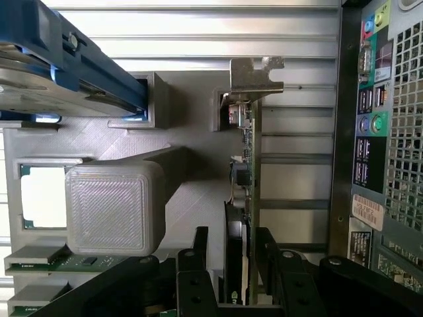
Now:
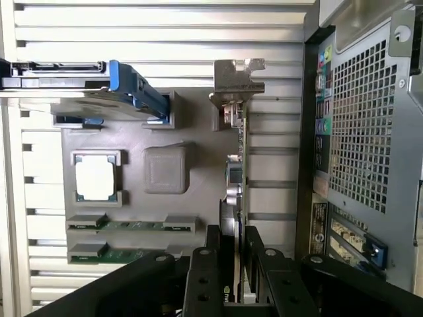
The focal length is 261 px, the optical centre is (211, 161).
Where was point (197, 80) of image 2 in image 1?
[193, 62]
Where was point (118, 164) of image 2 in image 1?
hidden
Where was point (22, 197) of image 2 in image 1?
out of view
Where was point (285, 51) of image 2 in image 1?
[312, 20]
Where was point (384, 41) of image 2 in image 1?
out of view
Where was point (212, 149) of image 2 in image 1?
[211, 156]
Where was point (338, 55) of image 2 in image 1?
[405, 14]
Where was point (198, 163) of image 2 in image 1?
[192, 175]
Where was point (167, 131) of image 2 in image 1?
[148, 131]
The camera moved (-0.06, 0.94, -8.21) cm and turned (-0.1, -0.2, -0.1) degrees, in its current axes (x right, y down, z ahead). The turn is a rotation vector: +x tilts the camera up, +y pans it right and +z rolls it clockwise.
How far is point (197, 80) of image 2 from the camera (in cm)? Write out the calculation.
In image 1: (193, 62)
Lens distortion: small
Without the rotation = (193, 62) rotated by (0.1, 0.2, 0.1) degrees = (194, 61)
Disparity in y = 61 - 80 = -19 px
Pixels from centre = 61 - 161 = -100 px
Depth = (focal length * move down - pixels from centre * move ahead) / disparity = (261 * 0.94 - (-100) * (-8.21)) / (-19) = (245.34 - 821) / (-19) = -575.66 / (-19) = 30.3 cm
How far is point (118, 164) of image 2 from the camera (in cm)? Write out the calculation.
In image 1: hidden, so can't triangulate
Depth by eye: about 29.3 cm
